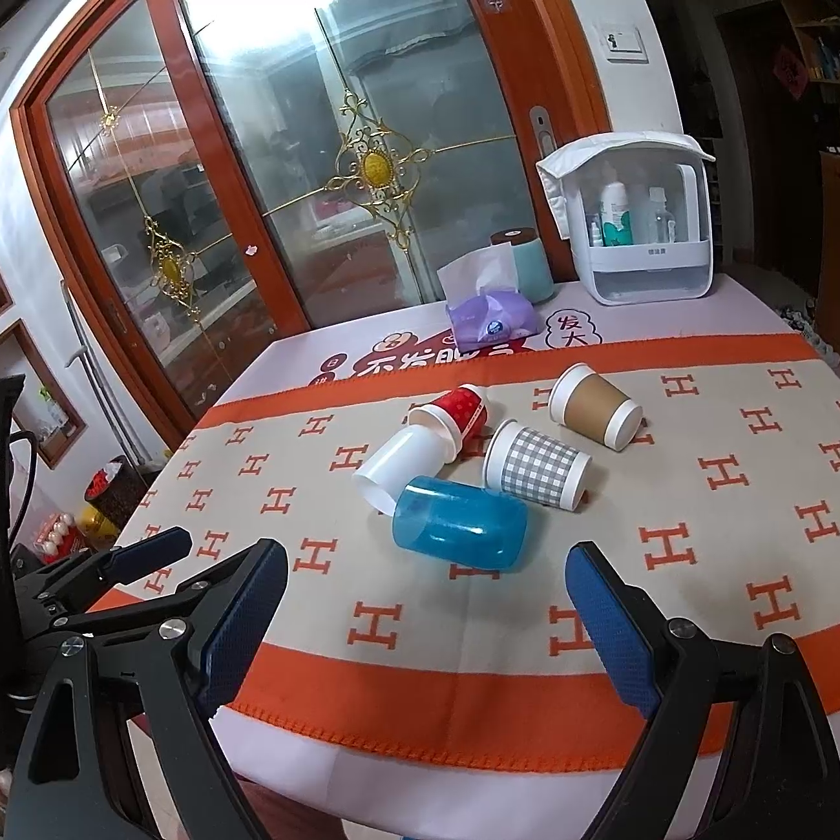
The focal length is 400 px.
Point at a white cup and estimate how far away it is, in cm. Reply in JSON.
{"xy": [414, 453], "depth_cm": 41.7}
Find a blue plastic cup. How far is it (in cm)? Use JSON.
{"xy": [446, 520], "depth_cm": 32.9}
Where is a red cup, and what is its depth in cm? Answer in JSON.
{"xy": [457, 415], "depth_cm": 43.6}
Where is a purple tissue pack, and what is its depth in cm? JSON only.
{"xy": [497, 316], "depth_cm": 61.2}
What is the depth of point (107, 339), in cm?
106.1
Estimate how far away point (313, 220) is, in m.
0.81
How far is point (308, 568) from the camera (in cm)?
40.1
